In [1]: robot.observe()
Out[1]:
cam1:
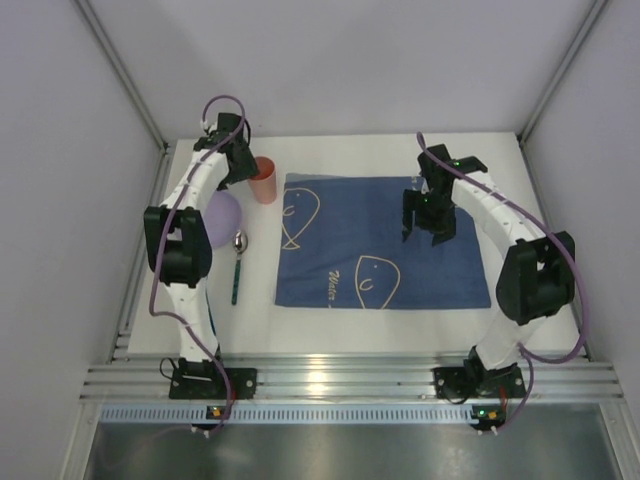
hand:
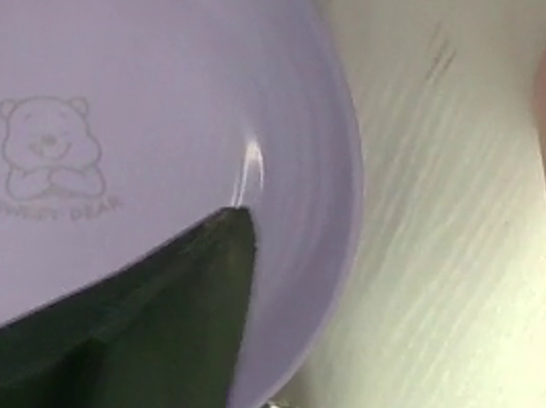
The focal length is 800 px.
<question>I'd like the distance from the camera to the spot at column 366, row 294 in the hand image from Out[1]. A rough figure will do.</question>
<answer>about 27 cm</answer>
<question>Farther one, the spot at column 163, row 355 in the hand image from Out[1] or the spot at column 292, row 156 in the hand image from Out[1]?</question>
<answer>the spot at column 292, row 156 in the hand image from Out[1]</answer>
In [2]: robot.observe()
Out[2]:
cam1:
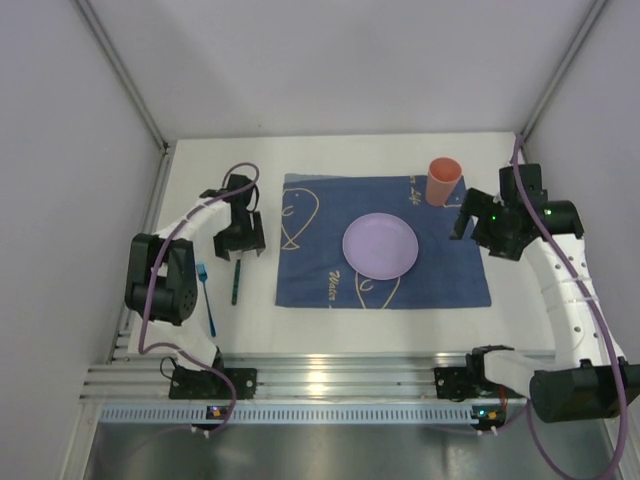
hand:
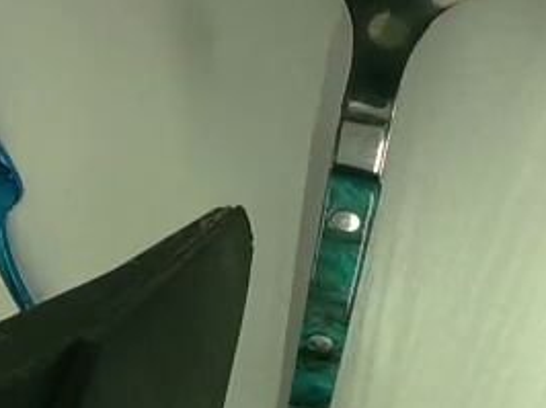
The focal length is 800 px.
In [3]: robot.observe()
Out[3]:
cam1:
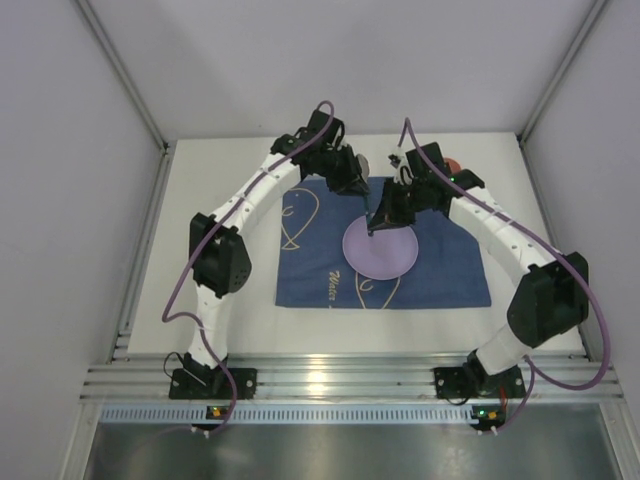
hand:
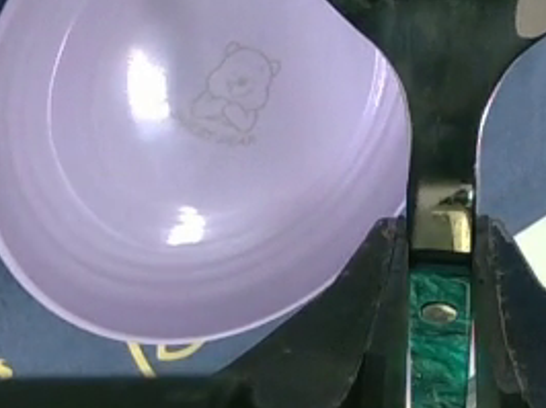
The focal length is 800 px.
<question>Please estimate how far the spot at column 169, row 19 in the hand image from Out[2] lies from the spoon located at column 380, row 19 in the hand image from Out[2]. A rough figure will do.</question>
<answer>about 5 cm</answer>
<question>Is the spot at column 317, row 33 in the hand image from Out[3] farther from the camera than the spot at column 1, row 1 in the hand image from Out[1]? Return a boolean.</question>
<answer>true</answer>
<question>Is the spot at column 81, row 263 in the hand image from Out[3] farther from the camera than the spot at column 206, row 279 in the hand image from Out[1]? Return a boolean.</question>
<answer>true</answer>
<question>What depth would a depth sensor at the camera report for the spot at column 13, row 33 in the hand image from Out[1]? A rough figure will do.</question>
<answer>about 26 cm</answer>
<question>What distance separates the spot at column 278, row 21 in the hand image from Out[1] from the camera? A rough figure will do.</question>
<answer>about 24 cm</answer>
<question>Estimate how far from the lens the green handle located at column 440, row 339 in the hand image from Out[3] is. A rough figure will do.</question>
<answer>about 14 cm</answer>
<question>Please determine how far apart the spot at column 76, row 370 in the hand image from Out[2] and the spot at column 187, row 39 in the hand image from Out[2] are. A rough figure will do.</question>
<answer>about 10 cm</answer>
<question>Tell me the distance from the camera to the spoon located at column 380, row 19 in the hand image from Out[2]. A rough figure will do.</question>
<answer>about 14 cm</answer>
